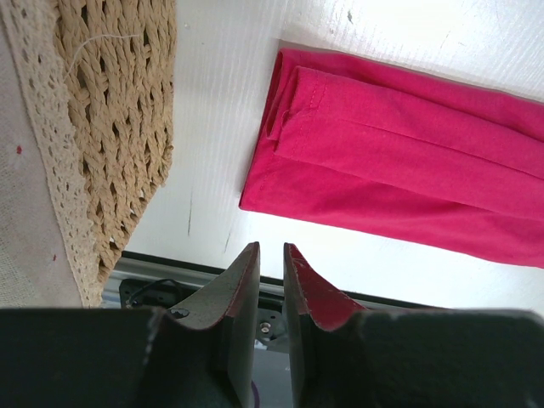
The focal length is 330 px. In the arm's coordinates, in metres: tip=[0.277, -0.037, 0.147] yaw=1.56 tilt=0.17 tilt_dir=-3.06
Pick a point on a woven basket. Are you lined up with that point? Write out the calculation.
Woven basket: pixel (120, 76)
Going straight down, the gripper lands at: (274, 127)
Offset right in the image ≈ -0.072 m
Offset up in the image ≈ 0.056 m
Image right, in the arm's axes = (cos(yaw), sin(yaw)) = (cos(1.56), sin(1.56)) = (0.011, 1.000)
Image up, in the arm's axes = (-sin(yaw), cos(yaw)) = (-1.000, 0.011)
Move = offset right · image right + offset up · image up = -0.072 · (0.011, 1.000) + 0.056 · (-1.000, 0.011) = (-0.057, -0.071) m
Target = tip + move = (0.277, -0.037) + (-0.057, -0.071) = (0.220, -0.108) m
Length of the move = √((-0.057)² + (-0.071)²) = 0.091 m
Lined up (within 0.02 m)? 0.091 ≥ 0.02, so no
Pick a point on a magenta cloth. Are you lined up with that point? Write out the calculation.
Magenta cloth: pixel (375, 148)
Going straight down, the gripper lands at: (274, 127)
Offset right in the image ≈ 0.075 m
Offset up in the image ≈ -0.018 m
Image right, in the arm's axes = (cos(yaw), sin(yaw)) = (cos(1.56), sin(1.56)) = (0.011, 1.000)
Image up, in the arm's axes = (-sin(yaw), cos(yaw)) = (-1.000, 0.011)
Move = offset right · image right + offset up · image up = 0.075 · (0.011, 1.000) + (-0.018) · (-1.000, 0.011) = (0.019, 0.075) m
Target = tip + move = (0.277, -0.037) + (0.019, 0.075) = (0.296, 0.038) m
Length of the move = √(0.019² + 0.075²) = 0.077 m
Lined up (within 0.02 m)? 0.077 ≥ 0.02, so no
